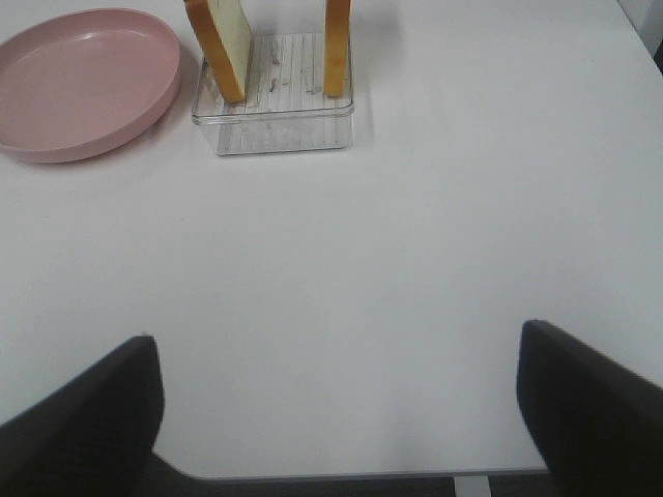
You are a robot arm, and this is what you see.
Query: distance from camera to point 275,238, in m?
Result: It's 0.398 m away.
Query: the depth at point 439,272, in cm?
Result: 37.0 cm, roughly.
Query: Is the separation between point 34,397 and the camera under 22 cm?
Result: No.
